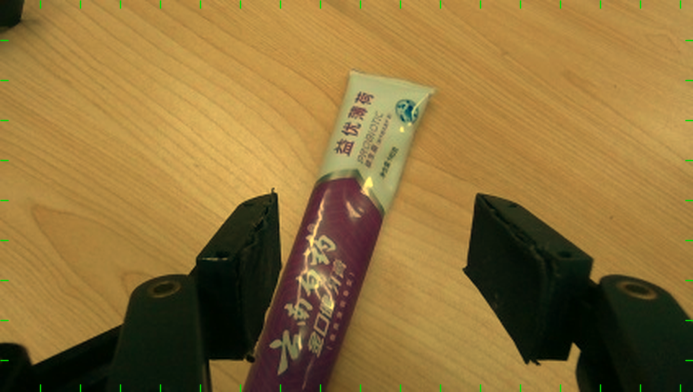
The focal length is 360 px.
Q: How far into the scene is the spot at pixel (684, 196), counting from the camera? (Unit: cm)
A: 18.4 centimeters
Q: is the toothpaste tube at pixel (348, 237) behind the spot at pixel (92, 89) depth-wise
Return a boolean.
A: false
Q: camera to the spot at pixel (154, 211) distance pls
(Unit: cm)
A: 16.9 centimeters
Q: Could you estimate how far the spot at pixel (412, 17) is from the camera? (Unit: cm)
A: 21.0 centimeters
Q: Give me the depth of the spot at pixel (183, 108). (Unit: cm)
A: 18.5 centimeters
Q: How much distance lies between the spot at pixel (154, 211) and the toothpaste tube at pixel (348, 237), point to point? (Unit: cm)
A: 9.5 centimeters
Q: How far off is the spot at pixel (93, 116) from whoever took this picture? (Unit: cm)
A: 18.2 centimeters
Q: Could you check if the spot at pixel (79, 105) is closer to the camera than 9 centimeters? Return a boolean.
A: false
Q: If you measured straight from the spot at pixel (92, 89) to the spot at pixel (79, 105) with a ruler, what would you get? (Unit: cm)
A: 1.1 centimeters
